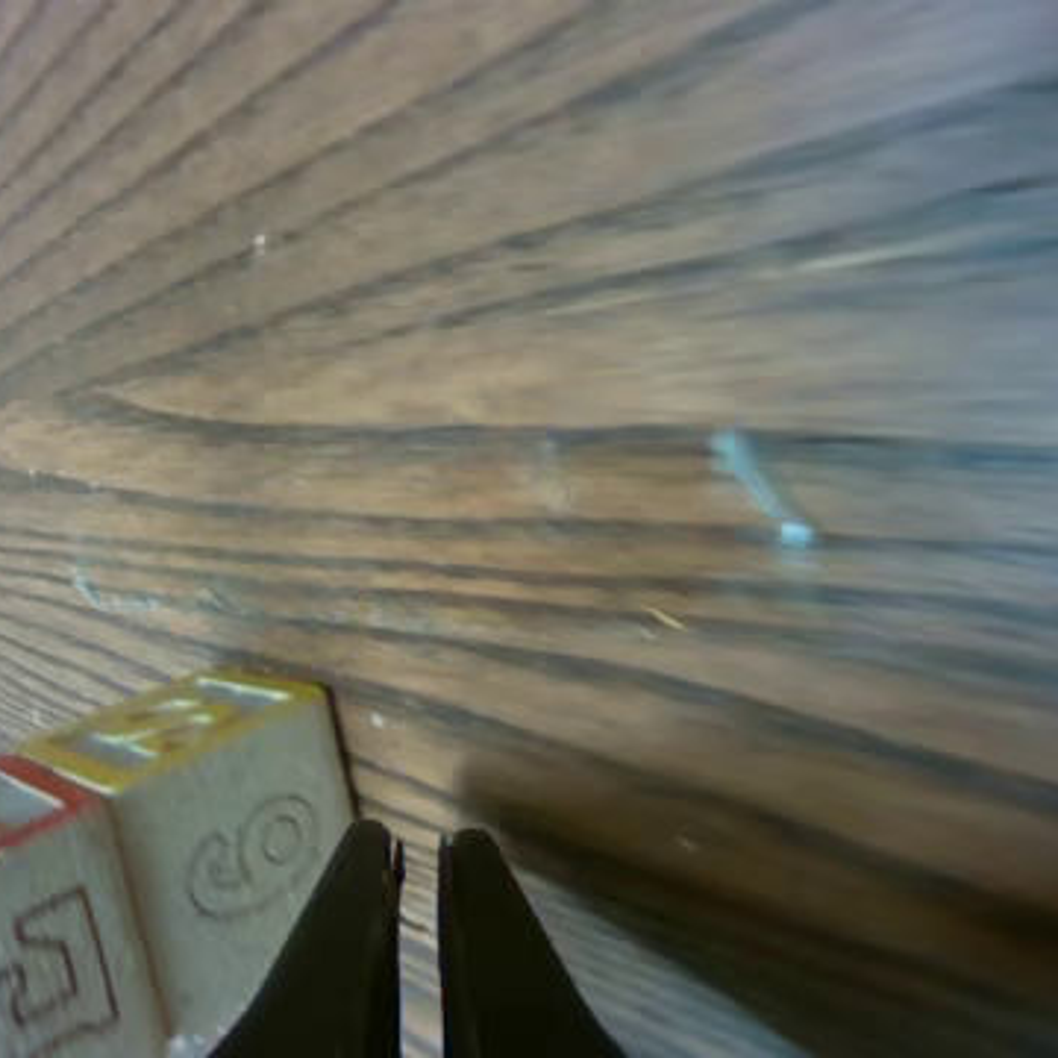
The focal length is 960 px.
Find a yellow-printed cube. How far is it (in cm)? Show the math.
Pixel: (207, 759)
Endpoints: (129, 884), (342, 771)
Span in pixels = √((342 - 129)² + (884 - 771)²) = 241 px
Physical span ≈ 2.8 cm
Distance = focal length · physical span / span in pixels = 960 · 2.8 / 241 = 11.2 cm
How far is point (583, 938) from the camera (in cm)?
9.8
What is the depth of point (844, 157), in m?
0.062
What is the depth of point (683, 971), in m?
0.089
